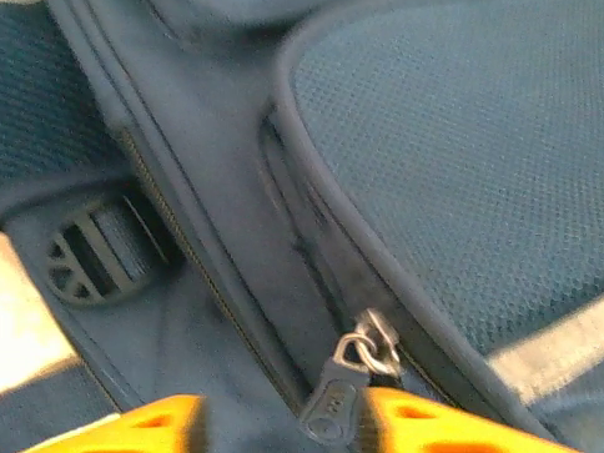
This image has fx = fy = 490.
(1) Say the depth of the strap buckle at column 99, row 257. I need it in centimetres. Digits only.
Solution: 17.0
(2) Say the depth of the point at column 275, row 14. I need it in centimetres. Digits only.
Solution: 14.7
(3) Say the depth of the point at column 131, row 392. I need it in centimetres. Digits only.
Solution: 18.3
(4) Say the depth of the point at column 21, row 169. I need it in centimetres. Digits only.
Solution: 16.4
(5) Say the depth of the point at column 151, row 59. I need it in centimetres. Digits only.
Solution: 13.7
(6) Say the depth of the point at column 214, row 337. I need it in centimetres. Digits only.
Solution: 18.8
